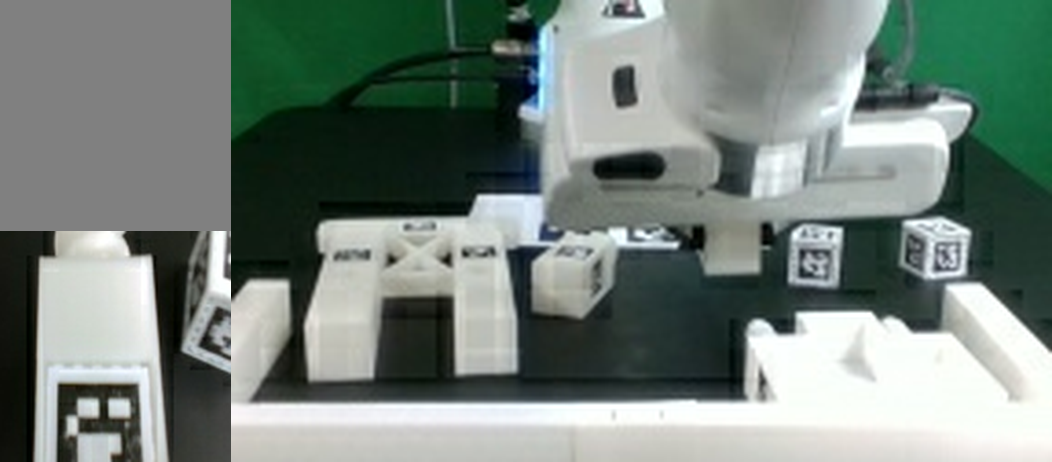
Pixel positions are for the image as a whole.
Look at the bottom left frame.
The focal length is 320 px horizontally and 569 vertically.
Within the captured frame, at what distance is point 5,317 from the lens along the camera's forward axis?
148 millimetres

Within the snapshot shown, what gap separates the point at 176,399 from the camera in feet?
0.49

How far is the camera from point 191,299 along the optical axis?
0.514 feet

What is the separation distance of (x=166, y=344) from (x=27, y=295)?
0.222 feet

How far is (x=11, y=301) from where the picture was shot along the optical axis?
0.493ft

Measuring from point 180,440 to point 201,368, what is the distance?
23mm

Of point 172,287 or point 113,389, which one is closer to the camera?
point 113,389

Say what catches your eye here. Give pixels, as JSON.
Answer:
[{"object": "post", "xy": [97, 387]}]

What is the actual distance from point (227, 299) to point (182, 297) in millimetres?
35

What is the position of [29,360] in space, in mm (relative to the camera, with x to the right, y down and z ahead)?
(-39, 4, 144)

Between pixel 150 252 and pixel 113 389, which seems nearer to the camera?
pixel 113 389

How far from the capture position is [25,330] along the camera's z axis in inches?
5.80

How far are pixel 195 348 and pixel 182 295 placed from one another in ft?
0.06

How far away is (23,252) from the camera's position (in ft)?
0.52

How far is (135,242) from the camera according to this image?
170 millimetres

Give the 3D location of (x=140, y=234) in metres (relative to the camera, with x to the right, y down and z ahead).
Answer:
(0.013, -0.033, 0.172)

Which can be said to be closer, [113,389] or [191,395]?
[113,389]

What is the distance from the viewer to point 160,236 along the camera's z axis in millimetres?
173
